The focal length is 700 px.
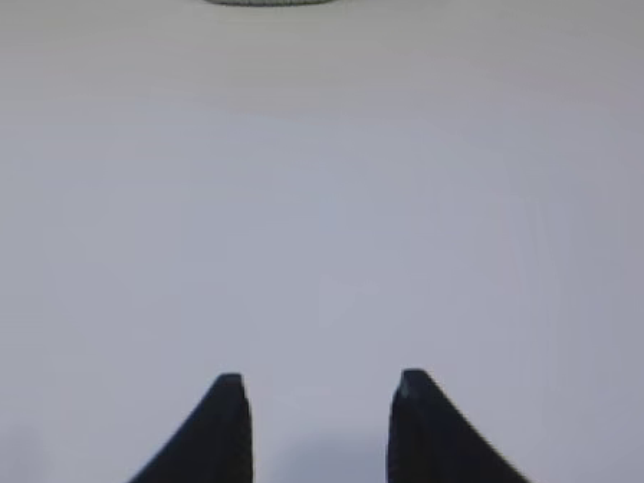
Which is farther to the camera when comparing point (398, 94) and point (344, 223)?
point (398, 94)

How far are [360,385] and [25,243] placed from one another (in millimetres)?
206

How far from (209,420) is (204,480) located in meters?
0.015

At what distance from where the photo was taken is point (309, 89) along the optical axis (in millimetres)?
463

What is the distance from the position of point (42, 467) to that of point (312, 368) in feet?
0.440

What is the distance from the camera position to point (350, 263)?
38.8cm

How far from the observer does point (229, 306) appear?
375 mm

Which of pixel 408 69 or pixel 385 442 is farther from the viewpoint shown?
pixel 408 69

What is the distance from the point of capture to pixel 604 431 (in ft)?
1.093

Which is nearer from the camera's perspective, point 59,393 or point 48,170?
point 59,393

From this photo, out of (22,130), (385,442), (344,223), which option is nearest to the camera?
(385,442)

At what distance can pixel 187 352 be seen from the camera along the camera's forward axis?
0.361 meters

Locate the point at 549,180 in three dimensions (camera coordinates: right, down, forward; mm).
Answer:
(134, -36, 415)

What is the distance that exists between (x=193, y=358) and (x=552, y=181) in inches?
9.01

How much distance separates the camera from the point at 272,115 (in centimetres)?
45.1

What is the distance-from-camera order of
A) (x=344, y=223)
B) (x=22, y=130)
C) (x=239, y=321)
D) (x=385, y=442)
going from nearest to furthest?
(x=385, y=442) → (x=239, y=321) → (x=344, y=223) → (x=22, y=130)

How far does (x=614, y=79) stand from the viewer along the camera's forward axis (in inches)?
18.03

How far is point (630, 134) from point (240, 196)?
23.9 cm

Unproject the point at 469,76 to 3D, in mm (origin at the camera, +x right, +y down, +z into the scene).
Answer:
(97, -108, 464)

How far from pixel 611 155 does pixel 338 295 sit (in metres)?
0.188

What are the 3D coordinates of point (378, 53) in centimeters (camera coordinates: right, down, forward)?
(3.9, -12.7, 48.0)

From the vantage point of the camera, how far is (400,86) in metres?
0.462

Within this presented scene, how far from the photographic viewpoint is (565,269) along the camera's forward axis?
0.382 m
